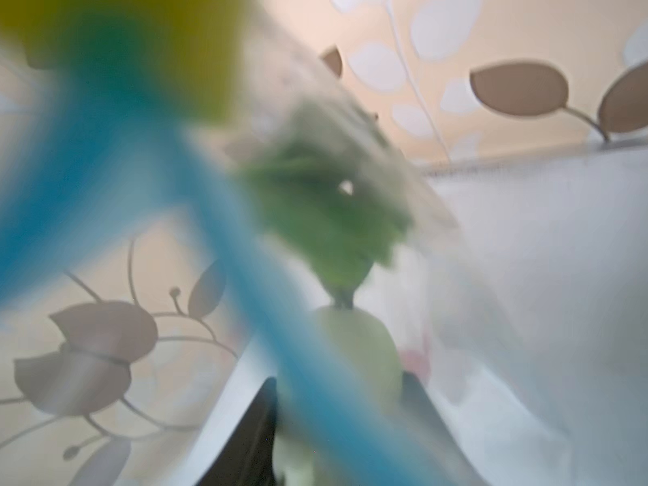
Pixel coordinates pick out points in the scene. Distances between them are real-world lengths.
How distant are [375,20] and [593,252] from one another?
34.9 centimetres

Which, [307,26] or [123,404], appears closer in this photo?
[307,26]

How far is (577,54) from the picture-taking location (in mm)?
270

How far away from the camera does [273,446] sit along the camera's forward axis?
8.1 centimetres

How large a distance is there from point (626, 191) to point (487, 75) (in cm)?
19.3

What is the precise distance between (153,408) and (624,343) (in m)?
0.642

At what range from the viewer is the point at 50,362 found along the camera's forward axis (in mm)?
407

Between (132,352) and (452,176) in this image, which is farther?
(132,352)

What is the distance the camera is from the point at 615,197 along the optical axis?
10.59 inches

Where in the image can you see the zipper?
(235,252)

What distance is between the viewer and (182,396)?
528 millimetres

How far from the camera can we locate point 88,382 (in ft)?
1.428

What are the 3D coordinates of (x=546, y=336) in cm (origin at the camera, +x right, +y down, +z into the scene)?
(21.1, 8.3, 24.9)

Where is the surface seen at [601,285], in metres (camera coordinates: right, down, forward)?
(0.261, 0.037, 0.242)

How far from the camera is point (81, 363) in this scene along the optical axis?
16.91 inches

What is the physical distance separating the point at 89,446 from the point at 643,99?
0.837m

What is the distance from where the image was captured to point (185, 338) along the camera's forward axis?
20.76 inches

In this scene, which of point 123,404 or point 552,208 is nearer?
point 552,208
